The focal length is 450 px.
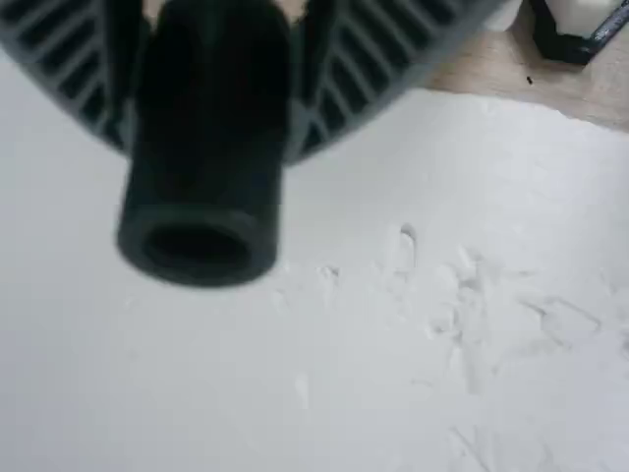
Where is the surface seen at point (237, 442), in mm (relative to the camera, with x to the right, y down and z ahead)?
(-39, 116, 245)

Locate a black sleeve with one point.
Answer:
(199, 217)

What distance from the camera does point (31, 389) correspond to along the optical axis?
0.240 m

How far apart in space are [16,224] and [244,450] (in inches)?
6.53

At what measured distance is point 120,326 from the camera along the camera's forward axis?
0.766 ft

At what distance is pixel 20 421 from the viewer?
0.801 feet

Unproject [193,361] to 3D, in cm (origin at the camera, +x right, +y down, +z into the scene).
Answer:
(-6.2, 7.0, 23.8)

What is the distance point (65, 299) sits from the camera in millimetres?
230

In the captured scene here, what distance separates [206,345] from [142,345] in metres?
0.033

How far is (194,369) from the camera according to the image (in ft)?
0.785

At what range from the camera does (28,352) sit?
236 mm

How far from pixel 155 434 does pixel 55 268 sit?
0.104 metres

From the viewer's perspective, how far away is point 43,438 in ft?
0.807

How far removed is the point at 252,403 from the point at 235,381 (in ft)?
0.052

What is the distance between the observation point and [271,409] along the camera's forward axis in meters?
0.243
